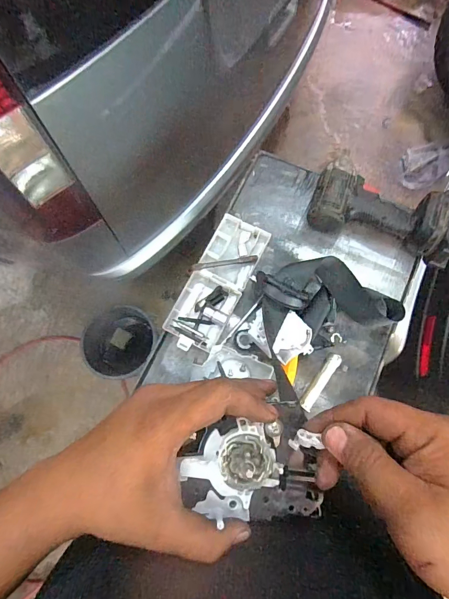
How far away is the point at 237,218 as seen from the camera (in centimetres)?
60.8

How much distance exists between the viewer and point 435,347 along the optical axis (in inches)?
39.77

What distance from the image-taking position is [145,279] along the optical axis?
139.2 centimetres

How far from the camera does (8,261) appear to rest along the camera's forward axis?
1580 mm

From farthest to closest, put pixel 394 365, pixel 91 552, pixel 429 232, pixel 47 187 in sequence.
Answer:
pixel 394 365 → pixel 47 187 → pixel 429 232 → pixel 91 552

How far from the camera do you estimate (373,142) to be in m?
1.723

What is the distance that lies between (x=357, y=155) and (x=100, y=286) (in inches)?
52.48

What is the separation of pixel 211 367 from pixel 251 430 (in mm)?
298

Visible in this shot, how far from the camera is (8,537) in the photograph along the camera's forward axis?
225 mm

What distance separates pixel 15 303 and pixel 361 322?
1525 millimetres

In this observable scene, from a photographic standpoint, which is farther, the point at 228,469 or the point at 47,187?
the point at 47,187

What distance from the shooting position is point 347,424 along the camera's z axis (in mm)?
236

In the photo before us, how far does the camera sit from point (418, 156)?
5.454 ft

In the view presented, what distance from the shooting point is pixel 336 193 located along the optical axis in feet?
1.823

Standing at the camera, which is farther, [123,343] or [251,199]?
[123,343]

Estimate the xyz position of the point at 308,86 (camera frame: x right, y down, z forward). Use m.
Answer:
(0.456, -1.159, 1.928)

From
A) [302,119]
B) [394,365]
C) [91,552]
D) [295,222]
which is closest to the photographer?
[91,552]

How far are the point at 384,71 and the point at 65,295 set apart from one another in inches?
79.03

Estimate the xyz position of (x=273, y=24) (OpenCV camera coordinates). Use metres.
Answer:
(0.144, -0.797, 1.030)

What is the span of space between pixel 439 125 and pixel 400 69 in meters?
0.448

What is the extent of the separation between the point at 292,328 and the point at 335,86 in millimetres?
1897

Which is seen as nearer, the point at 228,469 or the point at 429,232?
the point at 228,469

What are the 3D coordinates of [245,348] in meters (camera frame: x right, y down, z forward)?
(0.032, 0.076, 0.549)
